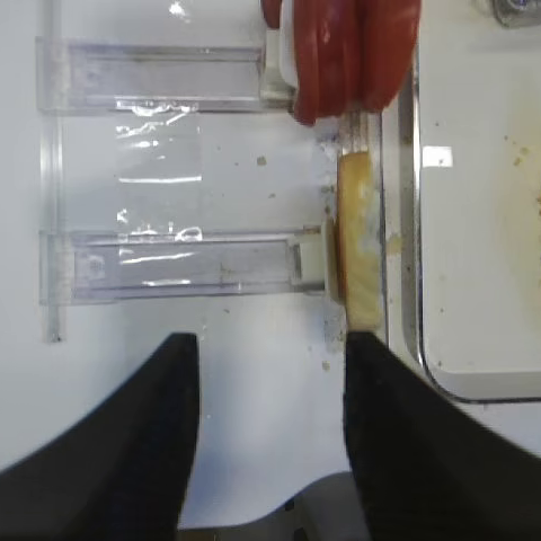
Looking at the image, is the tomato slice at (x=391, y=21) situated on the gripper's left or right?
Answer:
Right
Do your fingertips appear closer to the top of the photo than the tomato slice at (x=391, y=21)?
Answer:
No
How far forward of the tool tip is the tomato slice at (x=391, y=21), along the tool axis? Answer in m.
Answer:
0.159 m
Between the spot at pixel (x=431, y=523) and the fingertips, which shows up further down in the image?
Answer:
The spot at pixel (x=431, y=523)
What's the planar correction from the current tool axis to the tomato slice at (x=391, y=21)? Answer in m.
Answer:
0.055 m to the right; 0.072 m up
